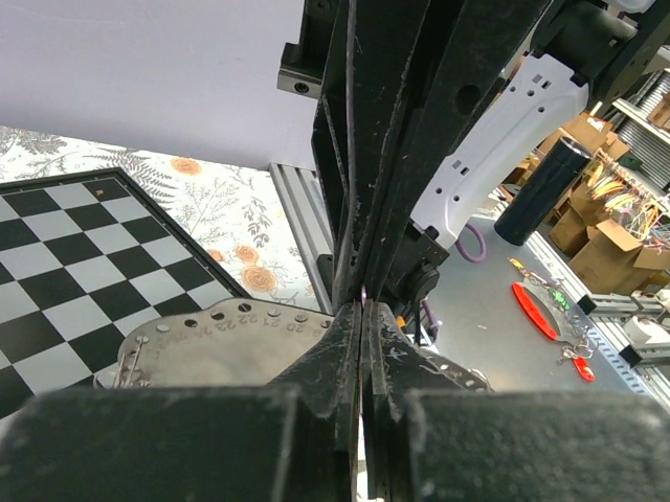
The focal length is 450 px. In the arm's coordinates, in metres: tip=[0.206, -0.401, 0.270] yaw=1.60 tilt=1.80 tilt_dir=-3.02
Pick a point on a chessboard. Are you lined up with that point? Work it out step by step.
Chessboard: pixel (65, 261)
Spot straight below the gripper: below the picture
Offset right in the picture ≈ -0.195 m
Offset up in the picture ≈ 0.206 m
Picture right, in the arm's axes = (cos(yaw), sin(yaw)) = (cos(1.60), sin(1.60)) = (-0.029, 1.000)
Picture up, in the arm's axes = (-sin(yaw), cos(yaw)) = (-1.000, -0.029)
Move = offset right × picture right + offset up × picture up = -0.195 × (-0.029, 1.000) + 0.206 × (-1.000, -0.029) = (-0.200, -0.201) m
Target = tip + move = (0.206, -0.401) + (-0.200, -0.201) = (0.006, -0.602) m
Distance to move = √((-0.200)² + (-0.201)²) = 0.284 m
Lined up (within 0.02 m)? 0.284 ≥ 0.02, so no
